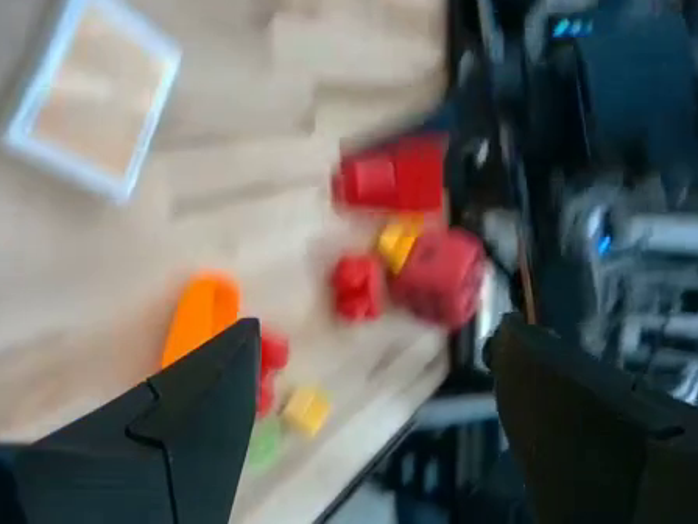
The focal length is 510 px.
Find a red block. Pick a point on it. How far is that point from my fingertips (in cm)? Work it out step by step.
Where the fingertips would meet: at (375, 336), depth ≈ 11.0 cm
Red block: at (357, 276), depth ≈ 45.8 cm
Forward = object depth − fingertip depth = 45.8 − 11.0 = 34.8 cm
Right of the fingertips ≈ 1.6 cm
Down from the fingertips ≈ 0.7 cm
Straight-line distance = √(forward² + right² + down²) = √(34.8² + 1.6² + 0.7²) = 34.8 cm
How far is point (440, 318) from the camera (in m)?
0.545
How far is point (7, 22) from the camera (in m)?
0.232
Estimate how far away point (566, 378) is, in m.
0.076
